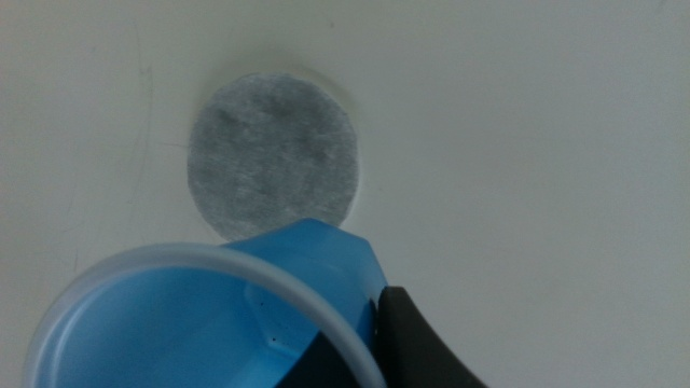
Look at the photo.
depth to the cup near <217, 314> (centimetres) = 15.7
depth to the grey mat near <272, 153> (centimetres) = 24.0
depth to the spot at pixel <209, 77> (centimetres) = 25.5
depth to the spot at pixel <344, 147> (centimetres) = 23.1
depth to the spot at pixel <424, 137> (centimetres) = 23.3
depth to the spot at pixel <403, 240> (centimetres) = 24.0
